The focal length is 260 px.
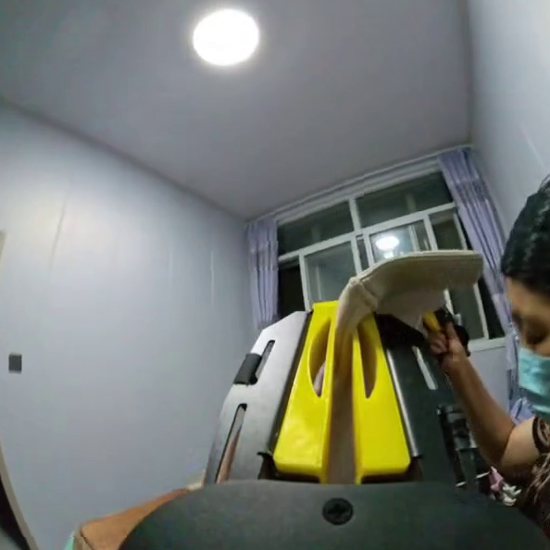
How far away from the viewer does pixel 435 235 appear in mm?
2474

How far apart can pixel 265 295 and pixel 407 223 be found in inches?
77.04

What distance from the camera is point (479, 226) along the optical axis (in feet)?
6.738

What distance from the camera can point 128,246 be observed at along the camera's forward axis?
2289 millimetres

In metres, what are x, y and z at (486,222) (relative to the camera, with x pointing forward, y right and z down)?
(2.005, 2.058, -0.603)

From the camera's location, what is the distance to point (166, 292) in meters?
2.508

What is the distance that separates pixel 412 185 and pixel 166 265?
112.71 inches

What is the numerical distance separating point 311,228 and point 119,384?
279.1cm

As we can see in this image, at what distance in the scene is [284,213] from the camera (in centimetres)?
356.0

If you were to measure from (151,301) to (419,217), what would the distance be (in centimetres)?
293.5

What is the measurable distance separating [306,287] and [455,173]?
221.1cm

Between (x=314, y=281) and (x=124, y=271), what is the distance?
213.0 cm

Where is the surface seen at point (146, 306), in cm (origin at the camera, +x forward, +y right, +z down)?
(230.1, -119.5, 25.1)

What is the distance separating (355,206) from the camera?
3.098 metres

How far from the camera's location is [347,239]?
121.63 inches

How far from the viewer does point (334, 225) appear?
10.671 feet

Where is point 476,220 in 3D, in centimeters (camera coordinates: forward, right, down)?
(208.2, 198.3, -62.2)

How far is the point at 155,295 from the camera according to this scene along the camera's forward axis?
7.863ft
